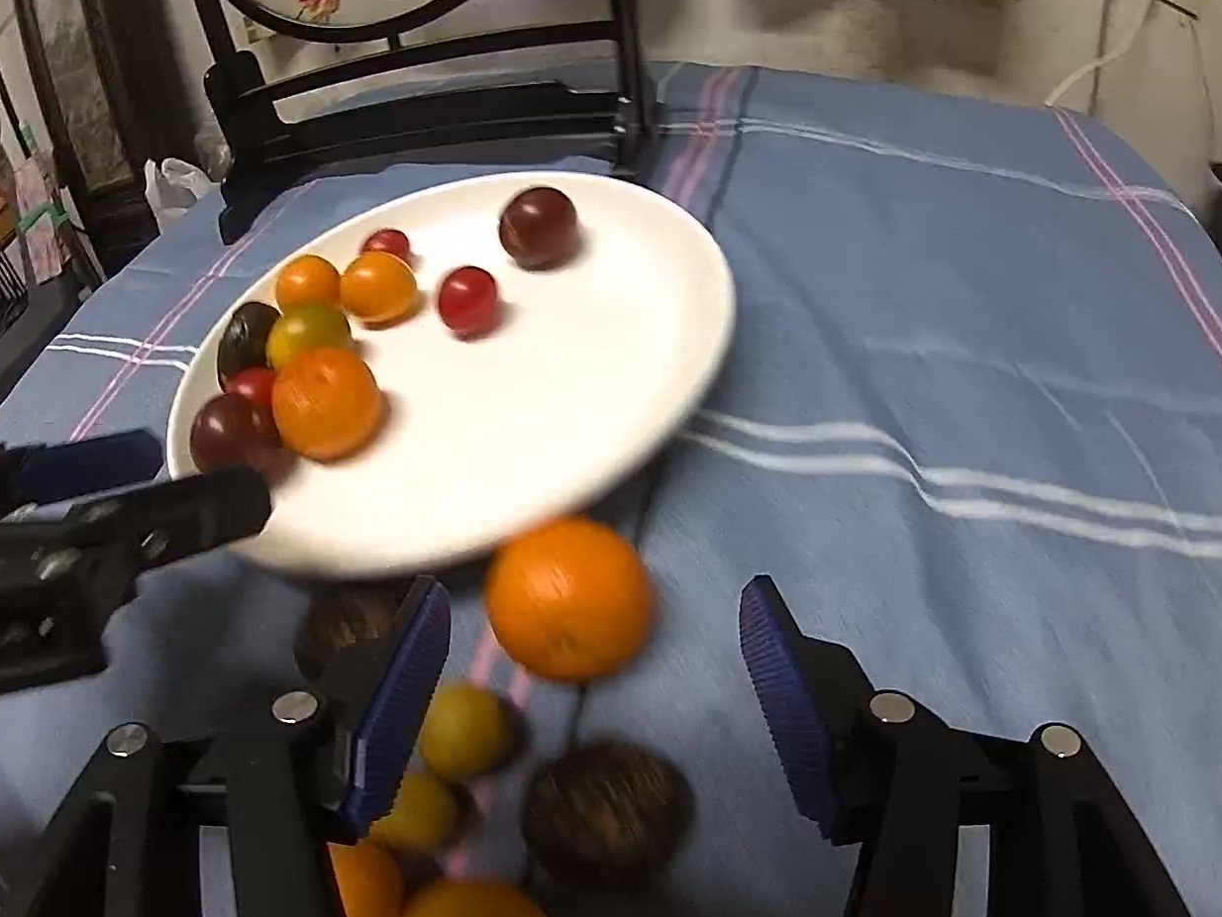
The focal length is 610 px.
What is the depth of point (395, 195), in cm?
40.6
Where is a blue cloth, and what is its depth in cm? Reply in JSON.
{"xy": [1002, 427], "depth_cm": 20.6}
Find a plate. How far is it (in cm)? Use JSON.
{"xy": [513, 427], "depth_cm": 23.4}
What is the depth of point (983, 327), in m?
0.246
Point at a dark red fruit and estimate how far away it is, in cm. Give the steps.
Pixel: (469, 297)
Endpoints: (467, 266), (467, 338)
Apparent size = 338 - 266 = 72 px
Real size ≈ 3.3 cm
Distance = focal length * real size / apparent size = 610 * 3.3 / 72 = 28.0 cm
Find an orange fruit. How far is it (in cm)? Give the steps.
Pixel: (568, 597)
Endpoints: (496, 633), (645, 569)
Apparent size = sqrt((645 - 496)^2 + (633 - 569)^2) = 162 px
Real size ≈ 4.3 cm
Distance = focal length * real size / apparent size = 610 * 4.3 / 162 = 16.2 cm
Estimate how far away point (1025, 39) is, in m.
0.655
